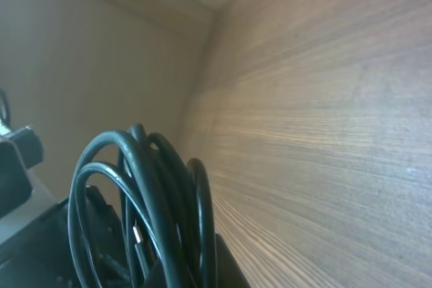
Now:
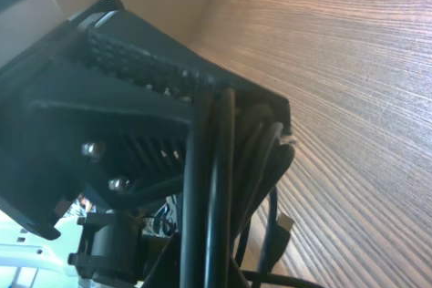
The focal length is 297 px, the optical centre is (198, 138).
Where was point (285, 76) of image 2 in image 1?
[257, 194]
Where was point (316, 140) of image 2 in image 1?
[297, 254]
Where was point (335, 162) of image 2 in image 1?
[318, 274]
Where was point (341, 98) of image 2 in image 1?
[306, 212]
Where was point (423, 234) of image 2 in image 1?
out of view
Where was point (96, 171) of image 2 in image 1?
out of view
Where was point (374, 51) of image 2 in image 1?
[319, 170]
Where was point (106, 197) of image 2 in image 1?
moved
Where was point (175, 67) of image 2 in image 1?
moved
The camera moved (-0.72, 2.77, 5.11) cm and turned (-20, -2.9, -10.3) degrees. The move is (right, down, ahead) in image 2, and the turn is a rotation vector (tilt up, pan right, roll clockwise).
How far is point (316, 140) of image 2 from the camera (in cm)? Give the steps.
Match in image 1: (297, 254)
Lens distortion: small
Corrected for the turn = (297, 254) rotated by (20, 2.9, 10.3) degrees = (293, 162)
Disparity in x = 293 - 316 = -23 px
Pixels from centre = 293 - 198 = 95 px
Depth = (focal length * move right - pixels from centre * move ahead) / disparity = (297 * (-0.72) - 95 * 5.11) / (-23) = (-213.84 - 485.45) / (-23) = -699.29 / (-23) = 30.4 cm
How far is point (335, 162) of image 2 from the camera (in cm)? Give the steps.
Match in image 1: (318, 274)
Lens distortion: small
Corrected for the turn = (318, 274) rotated by (20, 2.9, 10.3) degrees = (307, 182)
Disparity in x = 307 - 335 = -28 px
Pixels from centre = 307 - 198 = 109 px
Depth = (focal length * move right - pixels from centre * move ahead) / disparity = (297 * (-0.72) - 109 * 5.11) / (-28) = (-213.84 - 556.99) / (-28) = -770.83 / (-28) = 27.5 cm
